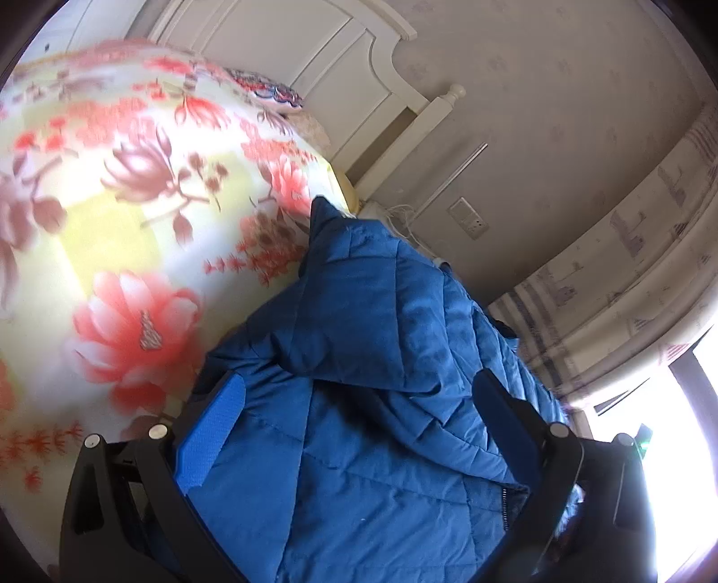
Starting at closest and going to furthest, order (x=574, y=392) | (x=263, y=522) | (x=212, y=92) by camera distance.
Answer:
(x=263, y=522)
(x=212, y=92)
(x=574, y=392)

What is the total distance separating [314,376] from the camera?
0.124 metres

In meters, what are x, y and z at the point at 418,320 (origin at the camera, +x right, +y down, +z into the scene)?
(0.032, 0.013, 0.144)

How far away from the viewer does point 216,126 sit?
0.180 m

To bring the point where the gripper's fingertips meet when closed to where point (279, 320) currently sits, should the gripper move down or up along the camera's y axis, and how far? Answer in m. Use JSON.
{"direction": "up", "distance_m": 0.023}

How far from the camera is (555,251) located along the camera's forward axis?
3.164 feet

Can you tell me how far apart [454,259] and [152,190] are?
43.26 inches

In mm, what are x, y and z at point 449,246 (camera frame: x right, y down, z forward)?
(372, -195, 1059)

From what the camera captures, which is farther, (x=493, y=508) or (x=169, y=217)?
(x=493, y=508)

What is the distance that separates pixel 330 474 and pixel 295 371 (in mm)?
52

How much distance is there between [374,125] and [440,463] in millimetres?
978

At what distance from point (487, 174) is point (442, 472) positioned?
1.011m

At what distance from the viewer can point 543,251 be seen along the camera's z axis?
3.215 ft

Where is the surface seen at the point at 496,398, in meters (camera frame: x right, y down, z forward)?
(0.049, 0.036, 0.084)

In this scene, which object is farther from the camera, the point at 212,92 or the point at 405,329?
the point at 212,92

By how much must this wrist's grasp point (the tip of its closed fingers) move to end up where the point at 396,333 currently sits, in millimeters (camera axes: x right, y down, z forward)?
(20, -16, 6)

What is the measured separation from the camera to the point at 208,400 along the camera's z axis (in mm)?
80

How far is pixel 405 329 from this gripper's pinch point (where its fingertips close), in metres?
0.031

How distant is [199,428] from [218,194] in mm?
161

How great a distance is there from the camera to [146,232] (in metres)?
0.116

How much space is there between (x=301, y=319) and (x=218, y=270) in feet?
0.243

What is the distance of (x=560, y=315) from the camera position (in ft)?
2.443

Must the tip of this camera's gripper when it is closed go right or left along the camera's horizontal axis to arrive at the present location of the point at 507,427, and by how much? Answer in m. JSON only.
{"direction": "right", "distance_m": 0.050}

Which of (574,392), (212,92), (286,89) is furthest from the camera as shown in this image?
(286,89)

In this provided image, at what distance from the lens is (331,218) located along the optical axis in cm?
19.9

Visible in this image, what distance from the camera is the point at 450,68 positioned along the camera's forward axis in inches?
26.95

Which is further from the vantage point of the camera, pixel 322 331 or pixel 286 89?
pixel 286 89
